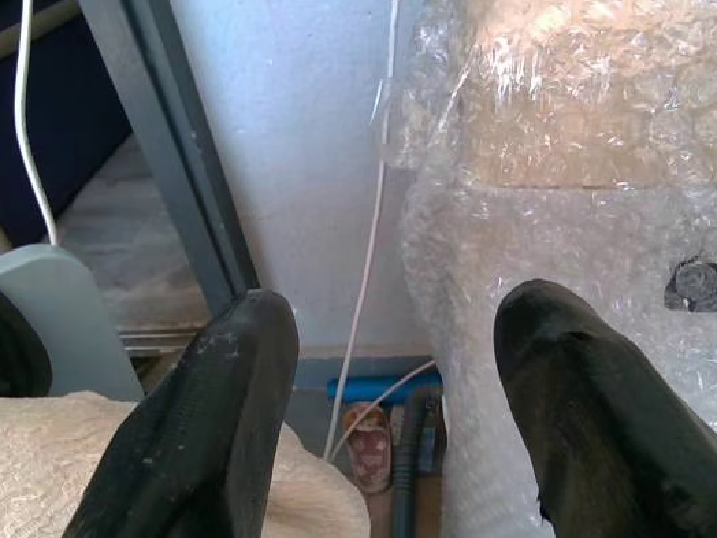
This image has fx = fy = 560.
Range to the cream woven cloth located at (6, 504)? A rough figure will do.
0.17 meters.
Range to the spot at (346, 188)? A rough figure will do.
0.87 meters.
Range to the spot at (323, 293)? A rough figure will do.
0.98 meters.
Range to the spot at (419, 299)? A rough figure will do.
0.25 meters.
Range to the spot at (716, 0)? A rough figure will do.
0.13 meters.
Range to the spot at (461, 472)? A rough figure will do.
0.27 meters.
